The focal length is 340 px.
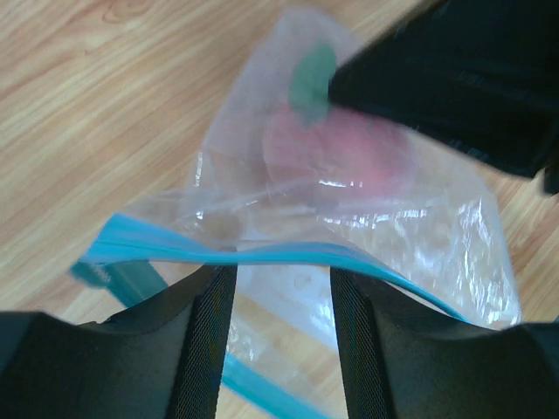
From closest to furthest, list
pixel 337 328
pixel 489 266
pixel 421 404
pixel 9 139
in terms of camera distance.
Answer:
pixel 421 404
pixel 337 328
pixel 9 139
pixel 489 266

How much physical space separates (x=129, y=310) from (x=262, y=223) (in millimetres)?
119

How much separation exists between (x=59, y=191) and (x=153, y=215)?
0.151 feet

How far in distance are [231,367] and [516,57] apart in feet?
0.64

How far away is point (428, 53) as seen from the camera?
0.11 m

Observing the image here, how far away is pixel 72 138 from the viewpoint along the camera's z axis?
170mm

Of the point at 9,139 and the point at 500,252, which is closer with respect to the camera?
the point at 9,139

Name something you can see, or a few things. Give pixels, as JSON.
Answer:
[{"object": "zip strip", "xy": [175, 249]}]

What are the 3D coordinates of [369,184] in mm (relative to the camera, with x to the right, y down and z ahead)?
(53, -17, 215)

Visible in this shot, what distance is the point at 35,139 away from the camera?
0.543 ft

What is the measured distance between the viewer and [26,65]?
0.537 feet

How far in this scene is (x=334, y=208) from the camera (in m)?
0.21

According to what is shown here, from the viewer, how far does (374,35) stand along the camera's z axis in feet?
0.72

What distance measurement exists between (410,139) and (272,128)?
0.312 feet

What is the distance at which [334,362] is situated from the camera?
217 mm

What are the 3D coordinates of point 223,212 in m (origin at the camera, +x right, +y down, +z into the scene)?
(-0.035, 0.000, 0.191)

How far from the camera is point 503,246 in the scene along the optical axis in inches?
10.07

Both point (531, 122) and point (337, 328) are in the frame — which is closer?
point (531, 122)
